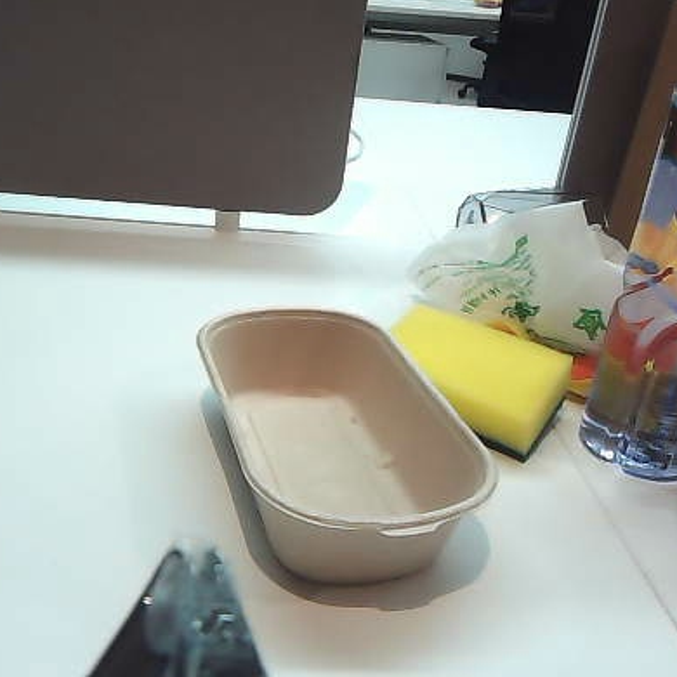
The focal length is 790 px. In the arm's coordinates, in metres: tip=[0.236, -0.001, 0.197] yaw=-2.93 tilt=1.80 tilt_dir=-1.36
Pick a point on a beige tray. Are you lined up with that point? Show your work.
Beige tray: at (349, 443)
Spot straight below the gripper: below the picture
Error right in the picture ≈ 0.056 m
Error up in the picture ≈ 0.298 m
Picture right, in the arm's axes = (cos(yaw), sin(yaw)) = (cos(-2.93), sin(-2.93)) = (-0.978, -0.210)
Picture up, in the arm's axes = (-sin(yaw), cos(yaw)) = (0.210, -0.978)
Move = error right * picture right + error up * picture up = 0.056 * (-0.978, -0.210) + 0.298 * (0.210, -0.978) = (0.008, -0.303) m
Goal = tip + move = (0.236, -0.001) + (0.008, -0.303) = (0.244, -0.304) m
Distance to move = sqrt(0.008^2 + (-0.303)^2) = 0.303 m
Lined up (within 0.02 m)? 0.303 >= 0.02, so no
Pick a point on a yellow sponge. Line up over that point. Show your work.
Yellow sponge: at (488, 381)
Spot straight below the gripper: below the picture
Error right in the picture ≈ 0.134 m
Error up in the picture ≈ 0.324 m
Picture right, in the arm's axes = (cos(yaw), sin(yaw)) = (cos(-2.93), sin(-2.93)) = (-0.978, -0.210)
Picture up, in the arm's axes = (-sin(yaw), cos(yaw)) = (0.210, -0.978)
Move = error right * picture right + error up * picture up = 0.134 * (-0.978, -0.210) + 0.324 * (0.210, -0.978) = (-0.063, -0.345) m
Goal = tip + move = (0.236, -0.001) + (-0.063, -0.345) = (0.173, -0.346) m
Distance to move = sqrt((-0.063)^2 + (-0.345)^2) = 0.351 m
Lined up already (within 0.02 m)? 0.351 >= 0.02, so no
